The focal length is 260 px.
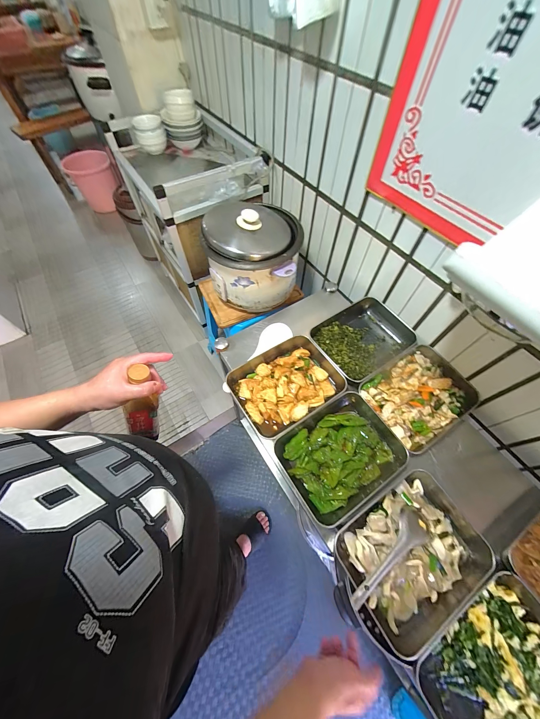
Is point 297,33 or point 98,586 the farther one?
point 297,33

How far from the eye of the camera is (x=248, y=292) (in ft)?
2.596

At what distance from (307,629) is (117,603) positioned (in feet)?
3.963

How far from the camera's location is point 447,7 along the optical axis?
1.221 ft

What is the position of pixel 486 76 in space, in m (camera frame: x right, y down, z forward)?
(0.319, -0.417, 0.380)

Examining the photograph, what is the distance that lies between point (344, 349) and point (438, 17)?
1.903ft

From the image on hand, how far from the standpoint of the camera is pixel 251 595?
1.082m

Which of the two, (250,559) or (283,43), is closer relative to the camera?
(283,43)

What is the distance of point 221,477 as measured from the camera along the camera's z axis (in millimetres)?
1267

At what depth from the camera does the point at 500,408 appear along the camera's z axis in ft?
1.765

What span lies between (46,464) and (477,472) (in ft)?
2.701

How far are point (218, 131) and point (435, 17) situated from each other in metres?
0.996

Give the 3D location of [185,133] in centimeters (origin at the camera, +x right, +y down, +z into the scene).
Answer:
(-33.0, -88.0, 100.5)

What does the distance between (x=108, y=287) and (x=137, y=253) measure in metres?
0.317

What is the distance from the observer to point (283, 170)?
86.1 cm

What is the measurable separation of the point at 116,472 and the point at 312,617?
3.909 ft

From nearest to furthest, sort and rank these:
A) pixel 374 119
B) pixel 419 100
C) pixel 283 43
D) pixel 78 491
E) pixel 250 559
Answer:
pixel 78 491 → pixel 419 100 → pixel 374 119 → pixel 283 43 → pixel 250 559

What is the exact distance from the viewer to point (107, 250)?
164.5 centimetres

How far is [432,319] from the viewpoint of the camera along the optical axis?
2.154 feet

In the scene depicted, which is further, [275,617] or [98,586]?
[275,617]

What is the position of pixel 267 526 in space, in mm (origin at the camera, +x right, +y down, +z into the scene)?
(-11, 736, 1137)

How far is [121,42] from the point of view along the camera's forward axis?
0.982 m

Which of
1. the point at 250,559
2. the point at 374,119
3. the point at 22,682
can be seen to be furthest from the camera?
the point at 250,559
